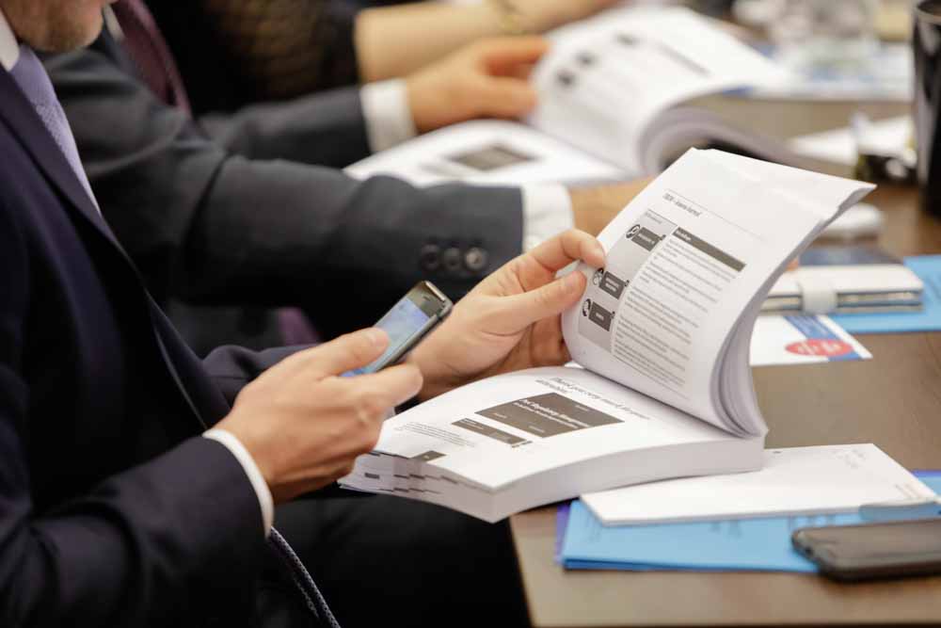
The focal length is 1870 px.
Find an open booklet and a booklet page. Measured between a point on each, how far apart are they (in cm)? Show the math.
Open booklet: pixel (627, 352), depth ≈ 142.3 cm
Booklet page: pixel (541, 426), depth ≈ 138.1 cm
Offset in the image plane ≈ 8.6 cm
Depth offset = 142.3 - 138.1 = 4.2 cm
Straight-line distance = √(offset in the image plane² + depth offset²) = √(8.6² + 4.2²) = 9.6 cm
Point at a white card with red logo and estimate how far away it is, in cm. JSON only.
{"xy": [803, 342], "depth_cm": 162.1}
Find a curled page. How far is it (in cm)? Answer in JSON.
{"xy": [693, 280], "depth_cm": 136.9}
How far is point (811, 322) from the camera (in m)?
1.668
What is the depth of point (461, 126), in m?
2.397
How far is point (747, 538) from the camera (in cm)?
127.9
